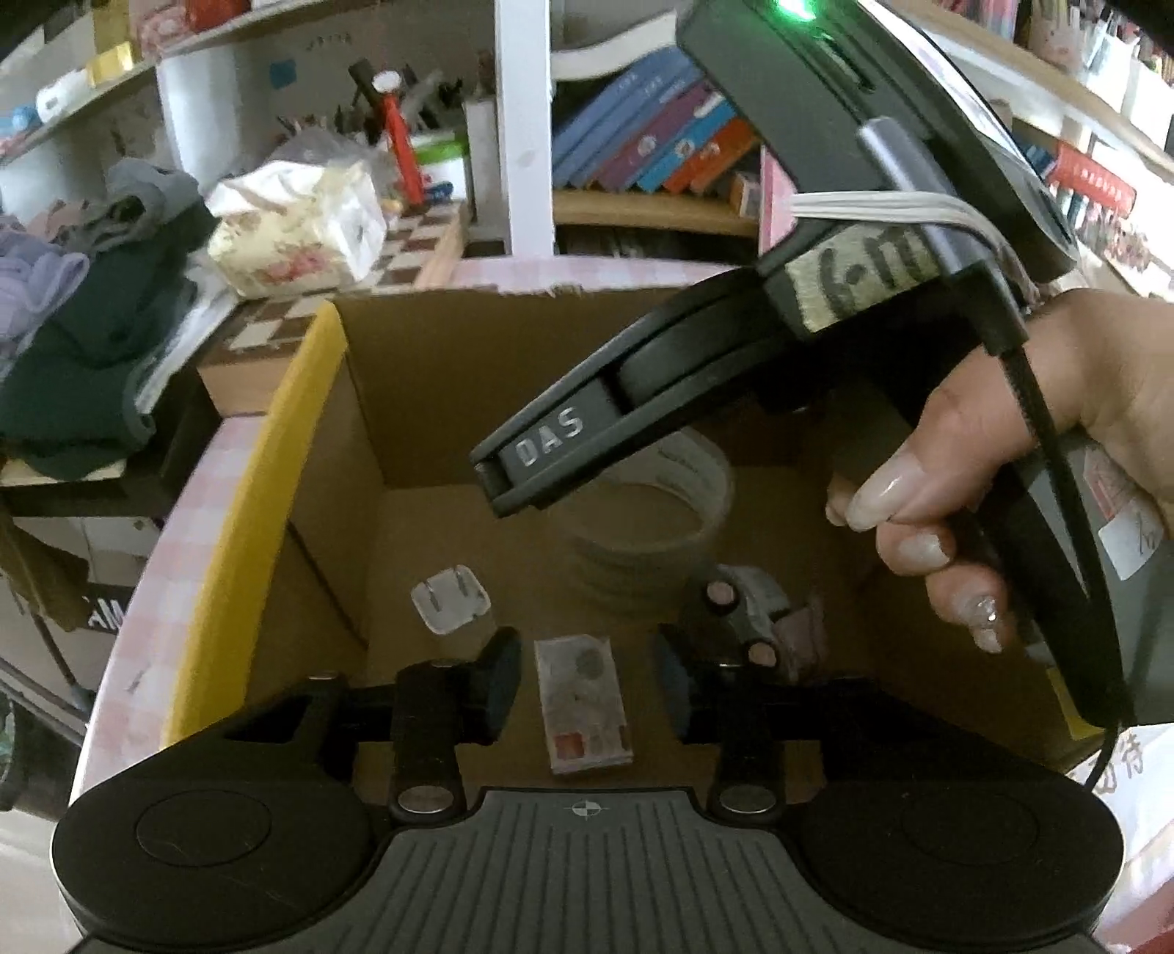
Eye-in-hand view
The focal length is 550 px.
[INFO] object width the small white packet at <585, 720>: 3 cm
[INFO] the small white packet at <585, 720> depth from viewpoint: 19 cm
